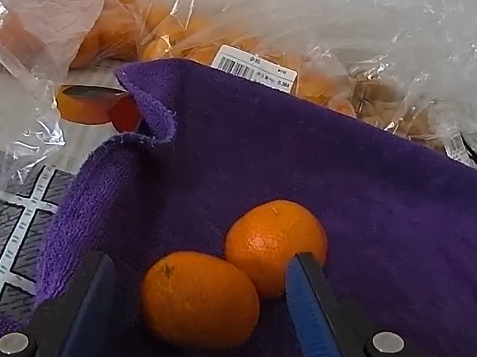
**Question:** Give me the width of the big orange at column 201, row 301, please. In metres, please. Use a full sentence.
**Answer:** The span of the big orange at column 201, row 301 from edge to edge is 0.040 m.

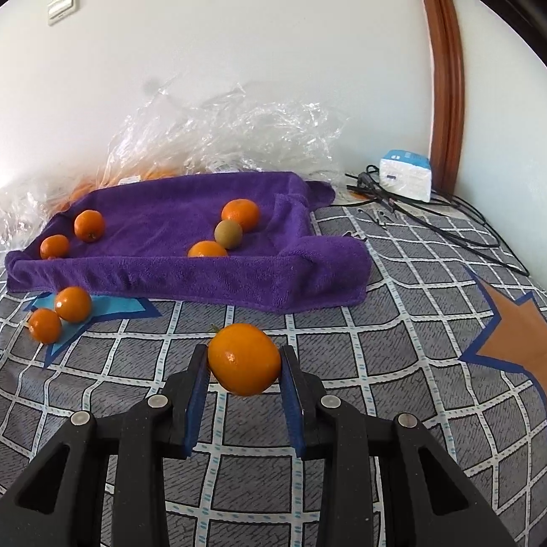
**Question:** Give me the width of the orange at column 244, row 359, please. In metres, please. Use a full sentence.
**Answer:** The span of the orange at column 244, row 359 from edge to edge is 0.028 m.

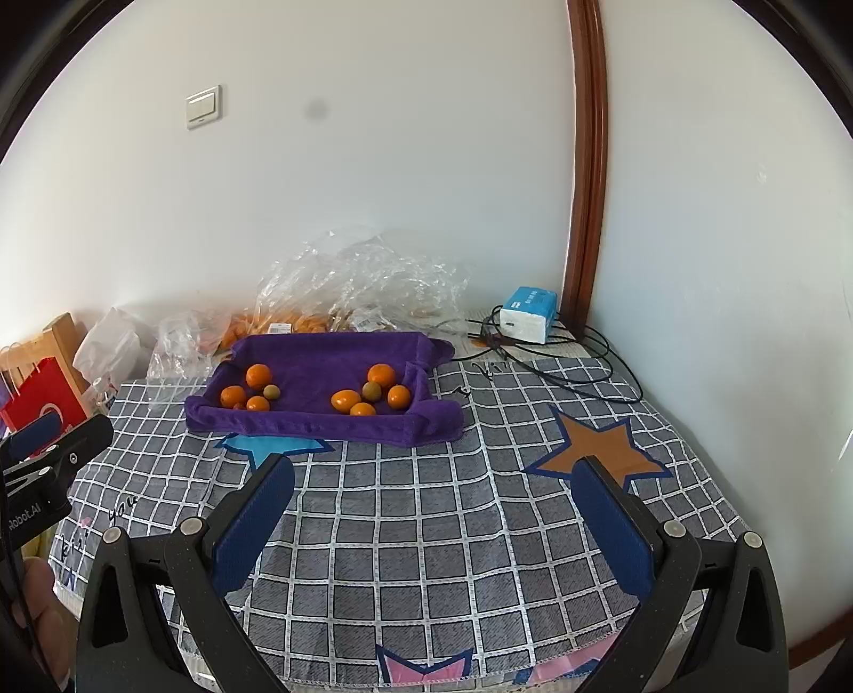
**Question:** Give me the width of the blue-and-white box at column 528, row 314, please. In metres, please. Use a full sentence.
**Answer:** The span of the blue-and-white box at column 528, row 314 from edge to edge is 0.098 m.

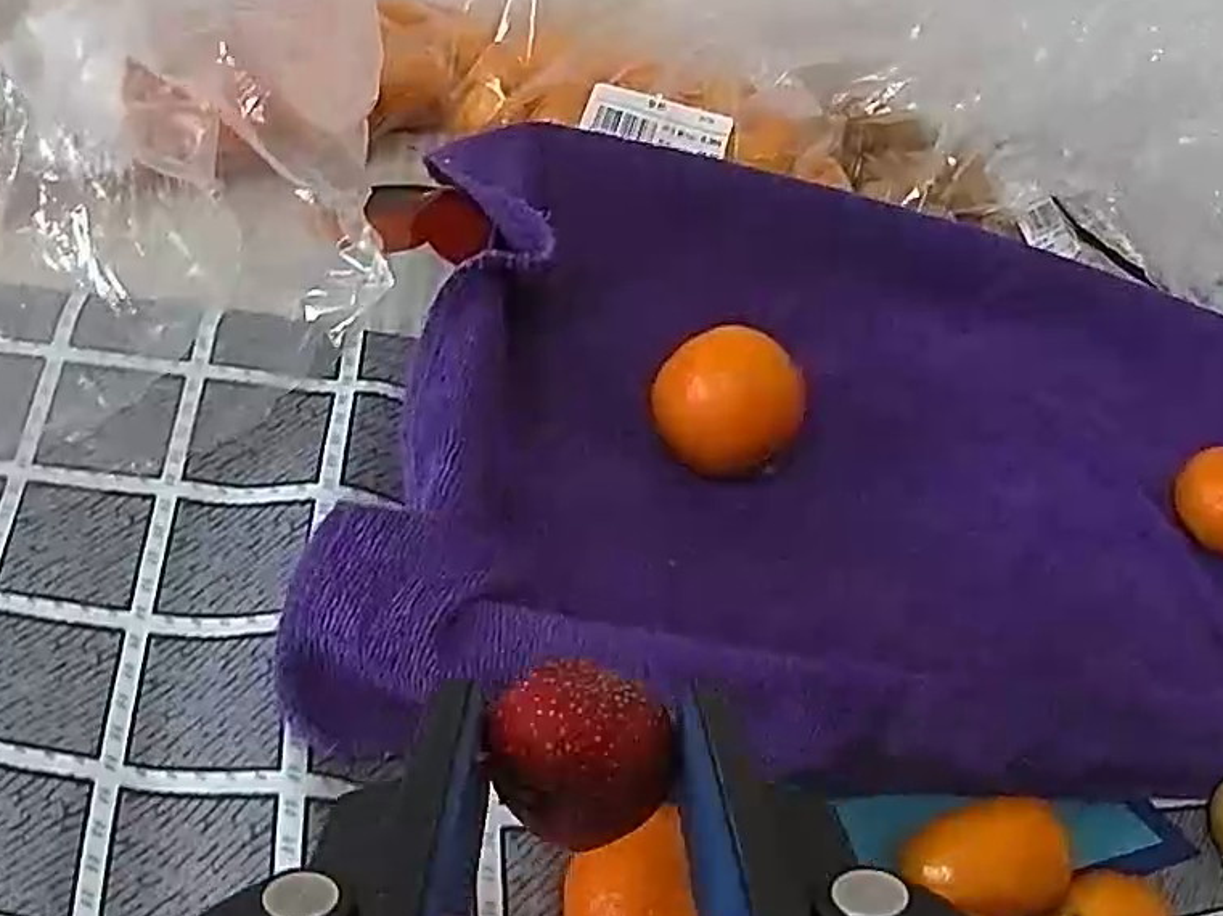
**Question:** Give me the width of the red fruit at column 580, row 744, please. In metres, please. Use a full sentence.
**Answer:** The span of the red fruit at column 580, row 744 from edge to edge is 0.021 m.

